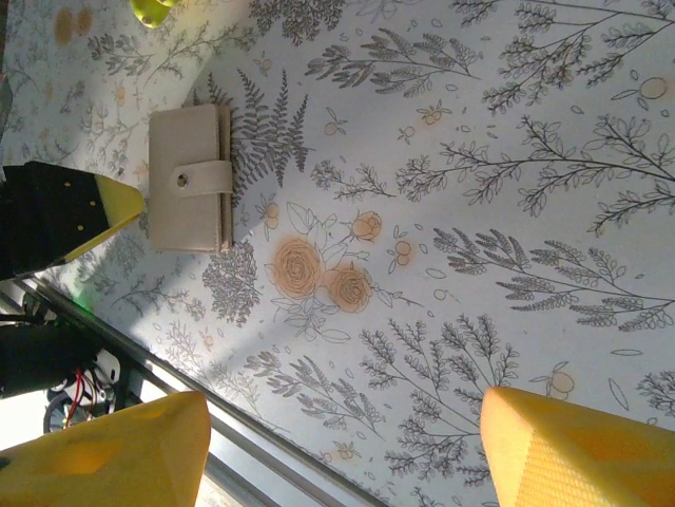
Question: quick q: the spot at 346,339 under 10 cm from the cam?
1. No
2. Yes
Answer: 1.

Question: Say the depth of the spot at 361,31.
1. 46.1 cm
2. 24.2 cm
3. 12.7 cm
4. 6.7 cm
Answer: 2.

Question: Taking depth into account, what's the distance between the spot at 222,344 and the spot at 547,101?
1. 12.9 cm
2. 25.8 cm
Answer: 2.

